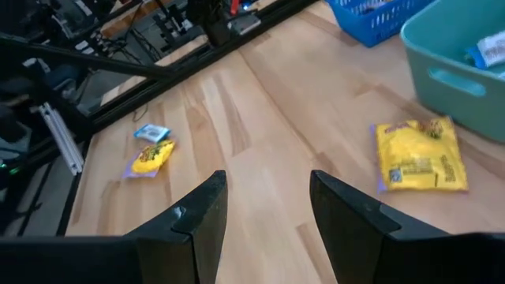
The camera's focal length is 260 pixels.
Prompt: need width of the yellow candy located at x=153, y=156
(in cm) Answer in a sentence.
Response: A gripper closing on the yellow candy located at x=153, y=156 needs an opening of about 6.8 cm.

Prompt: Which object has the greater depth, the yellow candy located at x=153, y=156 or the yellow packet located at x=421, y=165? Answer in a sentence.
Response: Comparing the yellow packet located at x=421, y=165 and the yellow candy located at x=153, y=156, the more distant object is the yellow candy.

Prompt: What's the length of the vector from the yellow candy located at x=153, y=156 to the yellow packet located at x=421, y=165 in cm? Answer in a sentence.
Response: Taking depth into account, the yellow candy located at x=153, y=156 and the yellow packet located at x=421, y=165 are 33.7 cm apart.

